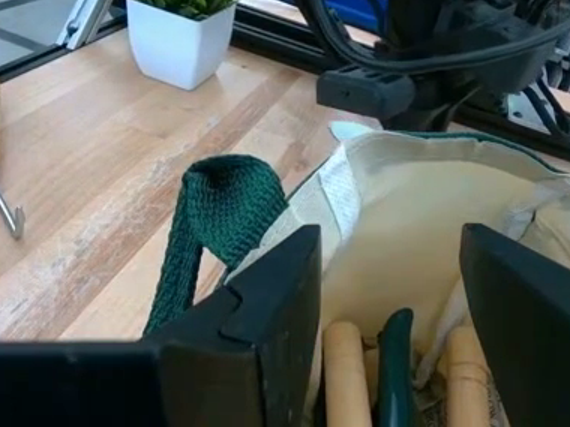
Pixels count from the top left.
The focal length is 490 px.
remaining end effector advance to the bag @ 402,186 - 6.5 centimeters
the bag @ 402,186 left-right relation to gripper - right
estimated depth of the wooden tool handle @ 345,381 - 19.1 centimeters
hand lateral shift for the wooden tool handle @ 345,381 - 0.9 centimeters to the left
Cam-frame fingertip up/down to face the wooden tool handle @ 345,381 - down
